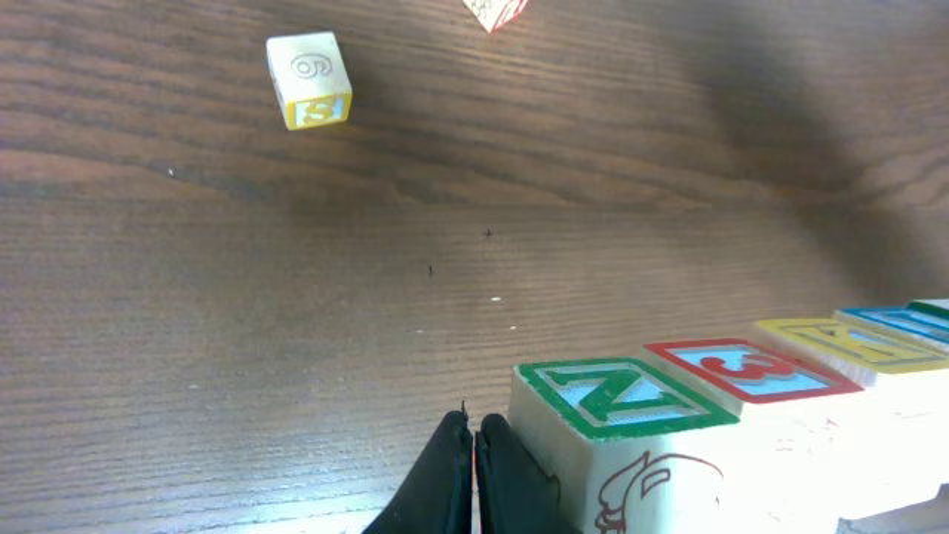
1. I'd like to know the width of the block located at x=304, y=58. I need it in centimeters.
Looks like 3.1 centimeters.
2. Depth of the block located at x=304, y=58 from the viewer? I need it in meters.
Maybe 0.213 meters.
